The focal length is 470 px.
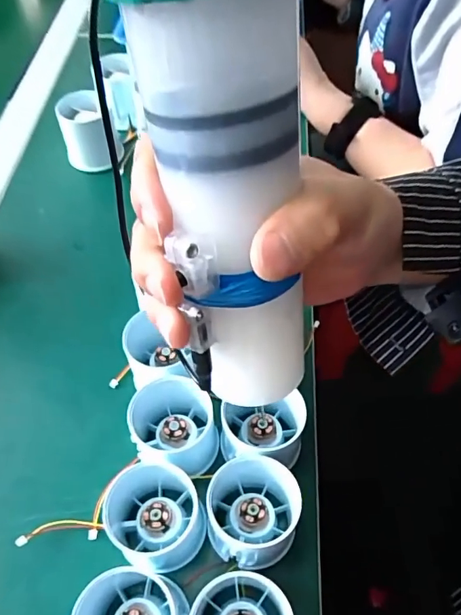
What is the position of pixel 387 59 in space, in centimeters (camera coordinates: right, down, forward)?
(16.5, -25.3, 53.0)

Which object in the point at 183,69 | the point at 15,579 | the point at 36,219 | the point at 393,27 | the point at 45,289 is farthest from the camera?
the point at 393,27

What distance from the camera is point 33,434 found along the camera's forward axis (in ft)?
1.080

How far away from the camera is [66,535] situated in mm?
276

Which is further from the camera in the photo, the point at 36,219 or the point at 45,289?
the point at 36,219

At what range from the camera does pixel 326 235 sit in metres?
0.171

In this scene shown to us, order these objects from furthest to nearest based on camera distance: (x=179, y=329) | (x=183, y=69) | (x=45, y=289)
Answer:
1. (x=45, y=289)
2. (x=179, y=329)
3. (x=183, y=69)

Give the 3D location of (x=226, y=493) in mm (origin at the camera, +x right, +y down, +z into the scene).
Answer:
(-3, 122, 288)

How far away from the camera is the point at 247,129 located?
6.13 inches

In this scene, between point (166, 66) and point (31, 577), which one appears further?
point (31, 577)

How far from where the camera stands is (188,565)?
264 mm

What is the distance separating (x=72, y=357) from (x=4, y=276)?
0.112 m

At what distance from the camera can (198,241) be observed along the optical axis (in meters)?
0.178

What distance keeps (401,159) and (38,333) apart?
416 mm

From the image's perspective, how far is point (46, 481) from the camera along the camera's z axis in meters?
0.303

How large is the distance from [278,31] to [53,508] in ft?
0.927

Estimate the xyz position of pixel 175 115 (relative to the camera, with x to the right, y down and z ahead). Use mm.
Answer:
(-17, -58, 156)

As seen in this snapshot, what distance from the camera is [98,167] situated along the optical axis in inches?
19.52

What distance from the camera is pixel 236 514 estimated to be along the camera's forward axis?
26.1 cm

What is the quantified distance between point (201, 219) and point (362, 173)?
0.415 m

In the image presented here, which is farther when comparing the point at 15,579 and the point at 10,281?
the point at 10,281

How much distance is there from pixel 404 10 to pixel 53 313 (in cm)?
43.9

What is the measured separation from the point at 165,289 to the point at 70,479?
19.5 cm
